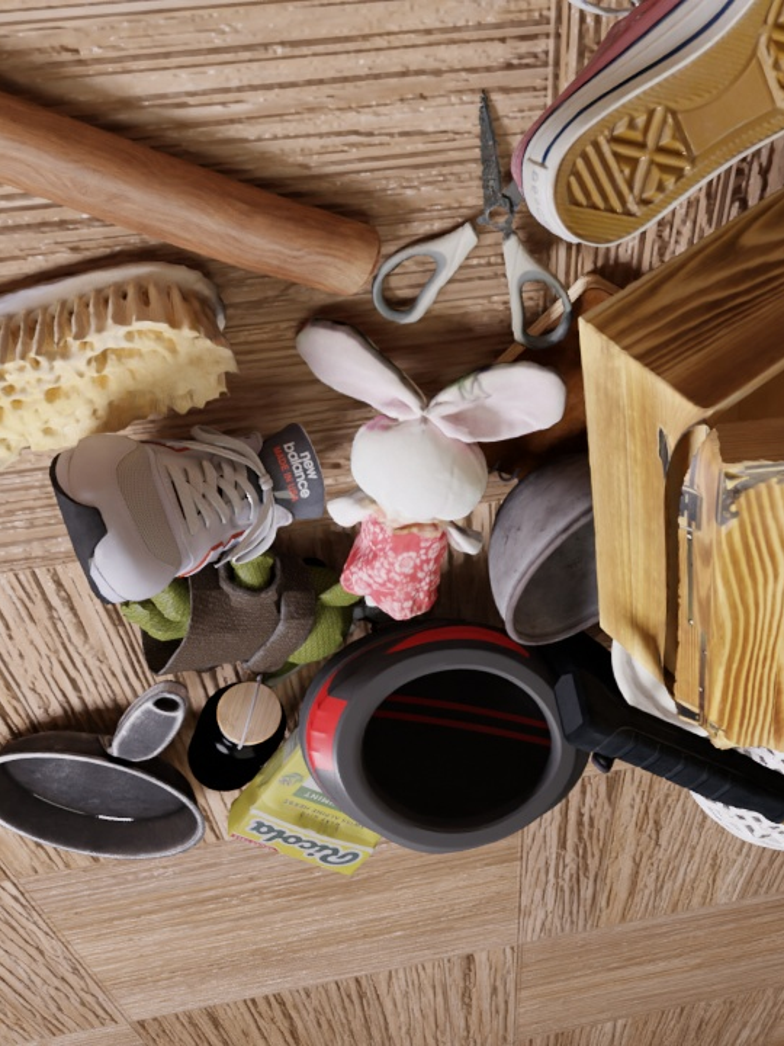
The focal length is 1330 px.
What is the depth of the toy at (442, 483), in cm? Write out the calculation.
Edge pixels: (367, 338), (367, 603)
Real size across the view ≈ 15.9 cm
Size in pixels = 603 − 338 = 265 px
Depth = focal length × real size / size in pixels = 1330 × 15.9 / 265 = 79.8 cm
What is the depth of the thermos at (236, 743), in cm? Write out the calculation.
Edge pixels: (236, 683), (236, 790)
Real size across the view ≈ 8.0 cm
Size in pixels = 790 − 683 = 107 px
Depth = focal length × real size / size in pixels = 1330 × 8.0 / 107 = 99.4 cm
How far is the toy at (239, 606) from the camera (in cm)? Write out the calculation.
Edge pixels: (144, 655), (361, 598)
Real size across the view ≈ 15.3 cm
Size in pixels = √((361 − 144)² + (655 − 598)²) = 224 px
Depth = focal length × real size / size in pixels = 1330 × 15.3 / 224 = 90.8 cm
